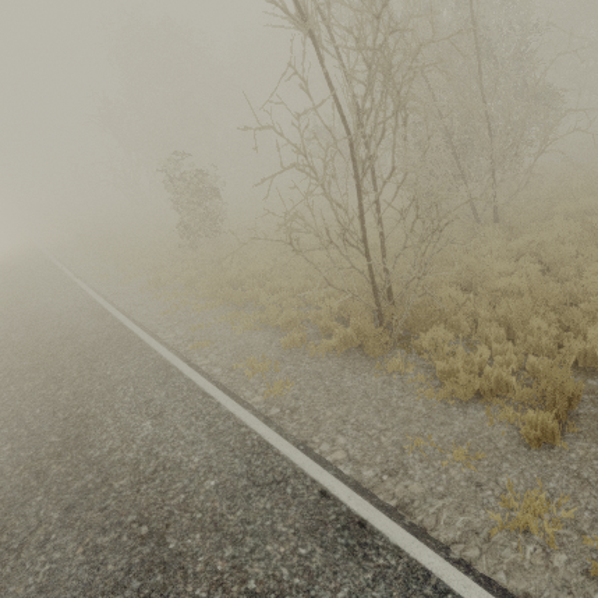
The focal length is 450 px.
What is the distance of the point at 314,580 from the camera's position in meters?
4.03

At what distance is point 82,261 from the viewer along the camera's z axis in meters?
20.6

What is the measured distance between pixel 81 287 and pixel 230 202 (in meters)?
14.7

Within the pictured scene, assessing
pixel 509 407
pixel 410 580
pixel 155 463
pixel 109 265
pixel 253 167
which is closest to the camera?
pixel 410 580

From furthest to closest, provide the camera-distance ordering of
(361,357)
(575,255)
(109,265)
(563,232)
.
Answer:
(109,265)
(563,232)
(575,255)
(361,357)

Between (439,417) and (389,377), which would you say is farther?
(389,377)

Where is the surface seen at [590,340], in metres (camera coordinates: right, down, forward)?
(4.15, 0.59, 5.98)

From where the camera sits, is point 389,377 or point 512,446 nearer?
point 512,446

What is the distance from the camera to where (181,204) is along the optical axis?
58.7 ft

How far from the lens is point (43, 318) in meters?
13.0

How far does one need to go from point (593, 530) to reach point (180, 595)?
3.67 metres

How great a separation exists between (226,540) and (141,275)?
13.0 meters

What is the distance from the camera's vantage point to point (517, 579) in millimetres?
3728

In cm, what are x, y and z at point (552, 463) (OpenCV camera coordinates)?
(274, 175, 469)

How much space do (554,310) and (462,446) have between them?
13.5 ft

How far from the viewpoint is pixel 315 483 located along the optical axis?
5099mm

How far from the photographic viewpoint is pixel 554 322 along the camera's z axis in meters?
7.17

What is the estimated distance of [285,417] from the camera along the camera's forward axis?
259 inches

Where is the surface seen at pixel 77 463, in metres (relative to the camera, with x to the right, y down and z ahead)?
(-2.81, 2.08, 6.37)

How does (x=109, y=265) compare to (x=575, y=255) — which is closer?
(x=575, y=255)

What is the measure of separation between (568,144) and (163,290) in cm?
2531

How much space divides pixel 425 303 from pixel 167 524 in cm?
604

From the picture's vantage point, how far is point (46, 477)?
6.23 metres
